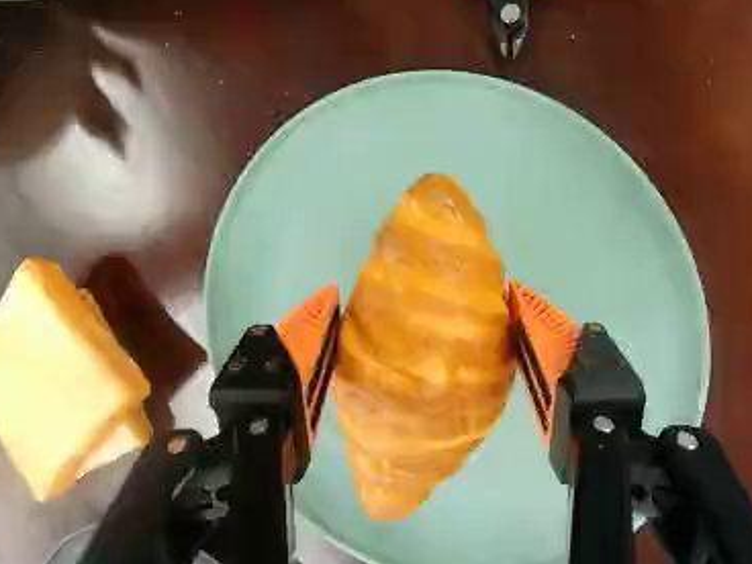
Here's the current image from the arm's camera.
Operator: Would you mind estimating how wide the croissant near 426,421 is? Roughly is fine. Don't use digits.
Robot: Six centimetres
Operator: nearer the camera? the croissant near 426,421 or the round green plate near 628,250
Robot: The croissant
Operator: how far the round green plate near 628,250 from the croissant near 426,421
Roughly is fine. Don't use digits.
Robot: Twelve centimetres
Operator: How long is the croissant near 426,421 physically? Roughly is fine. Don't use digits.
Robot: Thirteen centimetres
